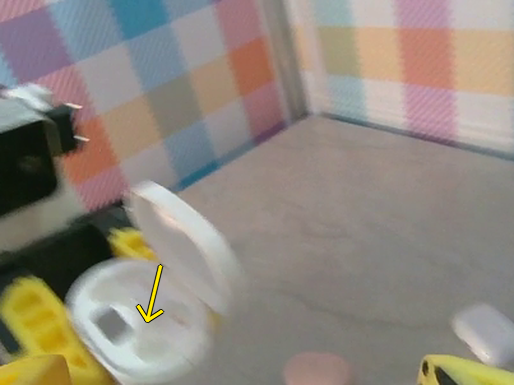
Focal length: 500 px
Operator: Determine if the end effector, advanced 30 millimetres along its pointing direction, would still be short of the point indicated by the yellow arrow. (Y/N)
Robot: Y.
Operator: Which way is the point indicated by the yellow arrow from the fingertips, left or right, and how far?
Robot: For the point indicated by the yellow arrow: 33 millimetres left.
